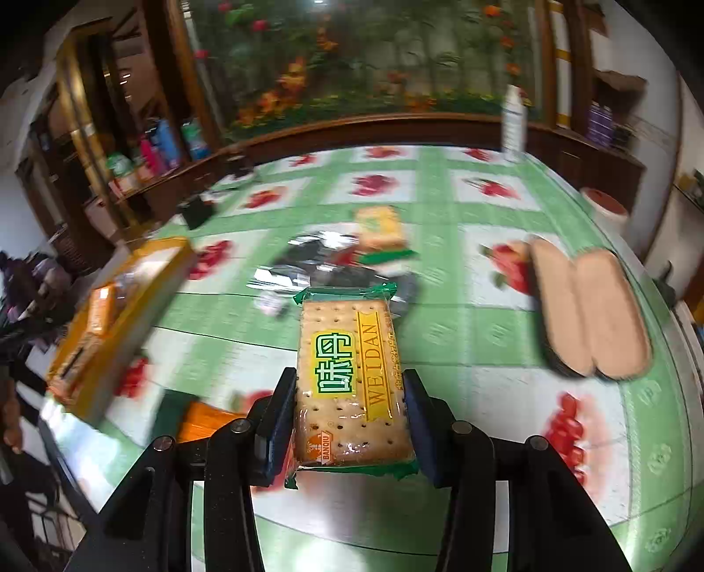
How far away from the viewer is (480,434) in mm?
66

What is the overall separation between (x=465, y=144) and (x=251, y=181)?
3.331 ft

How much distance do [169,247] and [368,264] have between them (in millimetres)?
320

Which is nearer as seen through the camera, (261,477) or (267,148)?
(261,477)

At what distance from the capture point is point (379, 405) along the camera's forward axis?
0.097 meters

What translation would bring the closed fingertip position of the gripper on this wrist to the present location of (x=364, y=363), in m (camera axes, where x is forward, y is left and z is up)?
(-0.019, -0.006, 0.012)

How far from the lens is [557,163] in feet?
3.002

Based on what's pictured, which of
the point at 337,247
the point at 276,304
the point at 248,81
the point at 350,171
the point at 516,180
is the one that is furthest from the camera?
the point at 248,81

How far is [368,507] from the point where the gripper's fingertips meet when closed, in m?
0.090

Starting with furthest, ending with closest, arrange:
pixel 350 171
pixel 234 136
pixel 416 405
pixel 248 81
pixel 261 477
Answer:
1. pixel 234 136
2. pixel 248 81
3. pixel 350 171
4. pixel 416 405
5. pixel 261 477

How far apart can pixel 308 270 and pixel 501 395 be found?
0.657ft

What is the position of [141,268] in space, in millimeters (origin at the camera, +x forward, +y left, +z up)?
(394, 387, 65)

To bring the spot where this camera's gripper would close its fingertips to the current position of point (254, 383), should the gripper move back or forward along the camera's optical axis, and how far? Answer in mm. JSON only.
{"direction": "forward", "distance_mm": 78}

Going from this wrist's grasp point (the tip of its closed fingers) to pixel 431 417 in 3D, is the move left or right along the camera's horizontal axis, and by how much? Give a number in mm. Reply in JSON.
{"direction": "right", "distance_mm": 26}

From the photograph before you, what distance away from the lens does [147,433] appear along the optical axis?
18.1cm

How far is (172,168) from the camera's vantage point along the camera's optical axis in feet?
4.306

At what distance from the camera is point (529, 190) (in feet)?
1.153

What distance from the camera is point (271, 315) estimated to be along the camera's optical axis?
257 millimetres

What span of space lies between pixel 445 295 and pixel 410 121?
1.152 m

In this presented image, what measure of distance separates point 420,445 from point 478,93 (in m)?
1.437

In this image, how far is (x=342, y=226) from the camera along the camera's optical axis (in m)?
0.343

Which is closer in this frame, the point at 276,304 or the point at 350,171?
the point at 276,304

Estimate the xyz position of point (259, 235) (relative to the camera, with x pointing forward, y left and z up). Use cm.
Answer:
(37.3, 13.0, 10.0)

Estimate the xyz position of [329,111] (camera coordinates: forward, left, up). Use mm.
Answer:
(1096, 91, 951)

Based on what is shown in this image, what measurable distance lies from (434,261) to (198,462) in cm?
26.3

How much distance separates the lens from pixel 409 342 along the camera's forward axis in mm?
209

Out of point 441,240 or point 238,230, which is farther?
point 238,230
